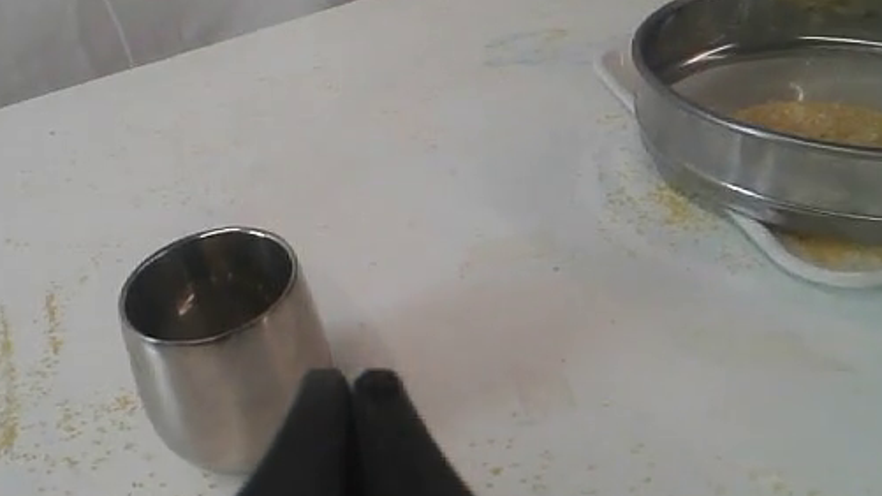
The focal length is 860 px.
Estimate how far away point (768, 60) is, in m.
0.510
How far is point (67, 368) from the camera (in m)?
0.400
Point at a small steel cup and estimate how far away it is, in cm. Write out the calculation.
Pixel: (206, 354)
Endpoints: (137, 384), (317, 316)
Size in the image = √((317 − 137)² + (384 − 316)²) = 192 px
Actual size ≈ 7.0 cm
Distance = focal length × actual size / size in the image = 860 × 7.0 / 192 = 31.4 cm
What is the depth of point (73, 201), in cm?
53.5
